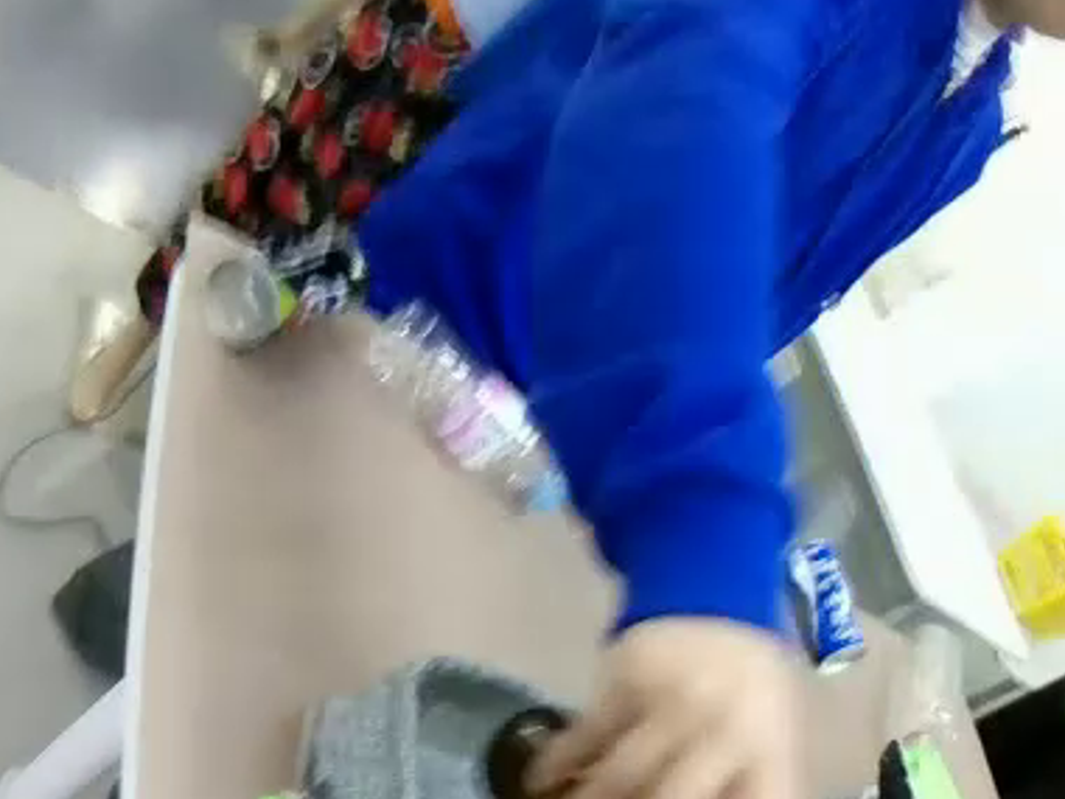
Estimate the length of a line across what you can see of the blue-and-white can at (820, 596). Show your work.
Real size ≈ 14.1 cm
Edge pixels: (806, 541), (840, 668)
Size in pixels = sqrt((840 - 806)^2 + (668 - 541)^2) = 131 px
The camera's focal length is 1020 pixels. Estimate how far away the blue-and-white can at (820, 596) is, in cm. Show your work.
Depth = focal length * real size / size in pixels = 1020 * 14.1 / 131 = 109.8 cm
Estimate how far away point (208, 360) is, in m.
0.55
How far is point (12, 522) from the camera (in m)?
1.34
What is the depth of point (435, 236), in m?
0.76
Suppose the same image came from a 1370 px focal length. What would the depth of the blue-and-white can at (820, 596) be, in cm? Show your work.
Depth = focal length * real size / size in pixels = 1370 * 14.1 / 131 = 147.5 cm
